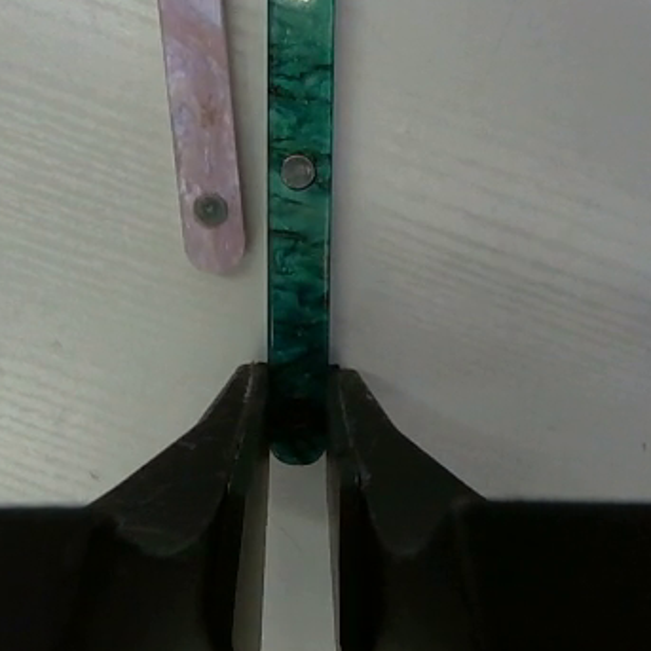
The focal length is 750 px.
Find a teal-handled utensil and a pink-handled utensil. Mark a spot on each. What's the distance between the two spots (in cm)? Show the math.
Teal-handled utensil: pixel (304, 112), depth: about 13.7 cm
Pink-handled utensil: pixel (190, 37), depth: about 13.7 cm
Gap across the image: about 2.5 cm
Depth gap = 13.7 - 13.7 = 0.0 cm
Straight-line distance = sqrt(gap across the image^2 + depth gap^2) = sqrt(2.5^2 + 0.0^2) = 2.5 cm
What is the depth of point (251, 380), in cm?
13.2
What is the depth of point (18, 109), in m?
0.14
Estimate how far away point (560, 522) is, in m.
0.03
